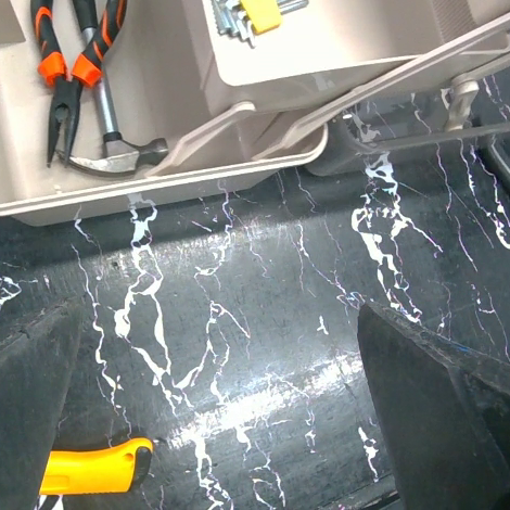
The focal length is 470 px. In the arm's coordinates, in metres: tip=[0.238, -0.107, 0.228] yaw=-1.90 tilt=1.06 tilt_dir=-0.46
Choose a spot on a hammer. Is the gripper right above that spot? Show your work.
Hammer: pixel (119, 162)
Spot straight below the gripper: (155, 324)
Gap right in the image ≈ -0.032 m
Gap up in the image ≈ 0.123 m
Image right, in the arm's axes = (cos(yaw), sin(yaw)) = (cos(-1.90), sin(-1.90)) = (-0.323, -0.946)
Image up, in the arm's axes = (-sin(yaw), cos(yaw)) = (0.946, -0.323)
Move = gap right × image right + gap up × image up = -0.032 × (-0.323, -0.946) + 0.123 × (0.946, -0.323) = (0.127, -0.009) m
Target = tip + move = (0.238, -0.107) + (0.127, -0.009) = (0.365, -0.116) m
Distance to move = √(0.127² + (-0.009)²) = 0.127 m
Lined up (within 0.02 m)? 0.127 ≥ 0.02, so no
